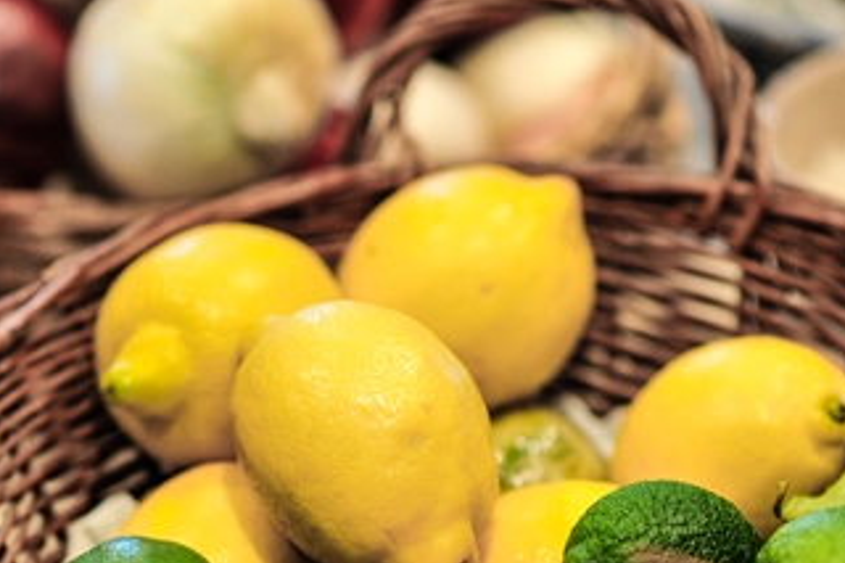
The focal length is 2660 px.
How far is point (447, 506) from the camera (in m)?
0.652
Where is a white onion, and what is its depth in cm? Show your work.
Location: (563, 80)
Edges: (481, 99), (664, 59)
Apparent size = sqrt((664 - 481)^2 + (99 - 59)^2) = 187 px
True size ≈ 6.3 cm
Distance = focal length * true size / apparent size = 2660 * 6.3 / 187 = 89.6 cm
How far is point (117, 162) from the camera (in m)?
0.828
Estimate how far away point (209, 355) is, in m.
0.705
